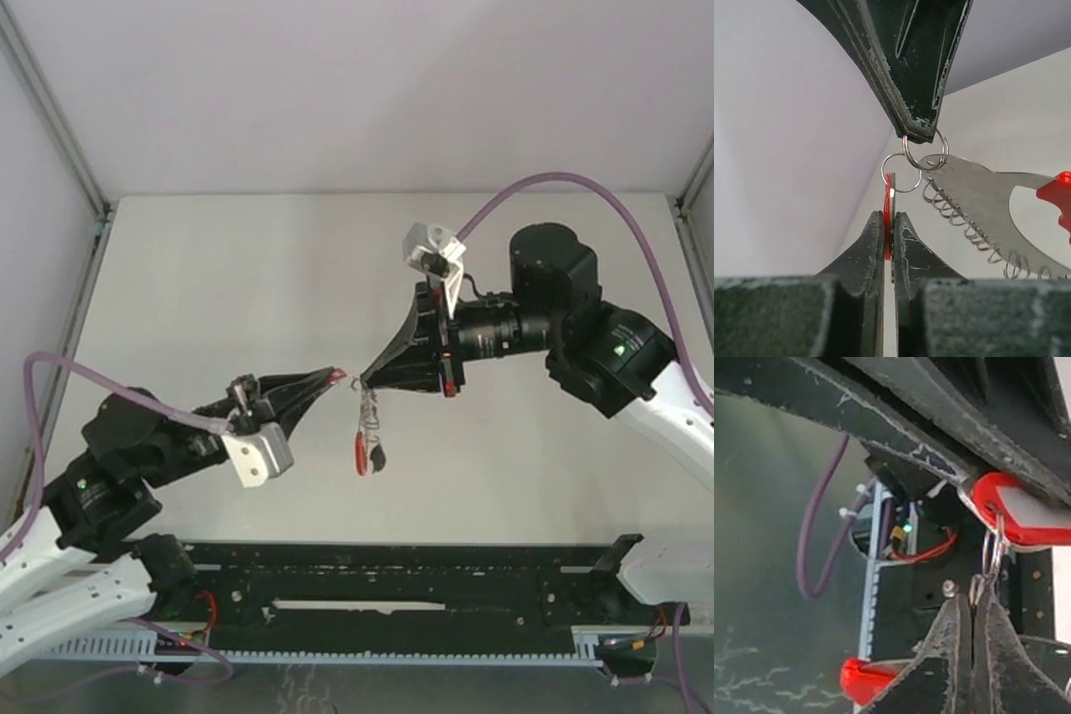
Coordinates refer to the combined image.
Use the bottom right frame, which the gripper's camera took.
Q: What is the distance between the camera and the spot at (763,460)? [centimetres]
A: 75.0cm.
Q: At what distance from the camera does the spot at (722,546) appear? [centimetres]
A: 71.3cm.
Q: Find the distance between the spot at (1019,427) and the camera. [centimetres]
A: 17.3cm.
Q: The spot at (811,435) or the spot at (850,382), farther from camera?
A: The spot at (811,435).
Q: Could you check if the spot at (796,369) is closer to the camera than 40cm? (yes/no)
A: Yes.
Q: Depth estimate for the spot at (770,400), please. [centimetres]
A: 18.9cm.
Q: How far are the spot at (850,382) and the spot at (1019,427) from each other? [centimetres]
A: 4.4cm.
